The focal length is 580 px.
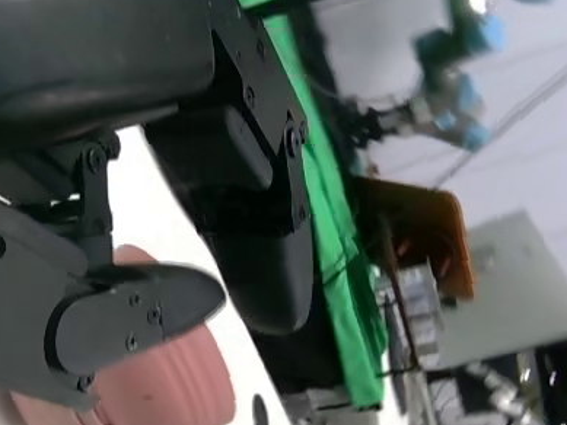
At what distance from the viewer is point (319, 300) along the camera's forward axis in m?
1.07

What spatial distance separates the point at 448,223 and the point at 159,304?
1119 millimetres

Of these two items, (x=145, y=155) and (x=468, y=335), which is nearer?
(x=145, y=155)

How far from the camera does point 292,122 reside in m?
0.15

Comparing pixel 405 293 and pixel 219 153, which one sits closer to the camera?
pixel 219 153

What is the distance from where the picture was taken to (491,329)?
5.020 feet

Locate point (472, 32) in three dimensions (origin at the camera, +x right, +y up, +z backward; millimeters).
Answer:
(434, 415, -1398)

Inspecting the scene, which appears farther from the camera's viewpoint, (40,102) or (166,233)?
(166,233)

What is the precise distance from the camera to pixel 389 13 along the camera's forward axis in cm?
202.4

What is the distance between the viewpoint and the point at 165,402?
0.27 metres

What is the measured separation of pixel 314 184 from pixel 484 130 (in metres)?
0.76

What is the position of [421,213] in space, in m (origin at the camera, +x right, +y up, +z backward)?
(0.280, -0.003, -1.217)

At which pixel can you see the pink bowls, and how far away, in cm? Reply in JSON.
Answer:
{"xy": [152, 398], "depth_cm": 27.3}

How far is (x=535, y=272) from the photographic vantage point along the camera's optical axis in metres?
1.61

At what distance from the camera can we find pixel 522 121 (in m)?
2.20

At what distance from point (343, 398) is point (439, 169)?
118.5cm

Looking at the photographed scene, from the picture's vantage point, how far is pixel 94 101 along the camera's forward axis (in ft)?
0.24
